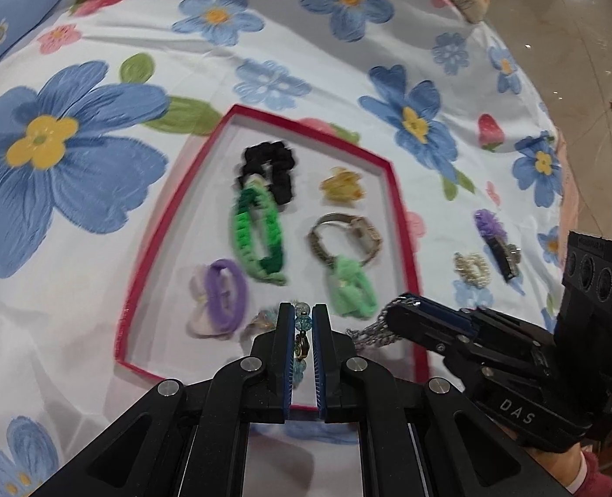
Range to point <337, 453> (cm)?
That's 14.2 centimetres.
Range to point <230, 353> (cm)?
That's 16.0 centimetres.
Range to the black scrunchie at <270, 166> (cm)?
That's 25.4 centimetres.
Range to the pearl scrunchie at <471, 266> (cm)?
That's 34.0 centimetres.
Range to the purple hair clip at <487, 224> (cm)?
That's 42.8 centimetres.
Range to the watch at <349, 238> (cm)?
That's 26.2 centimetres.
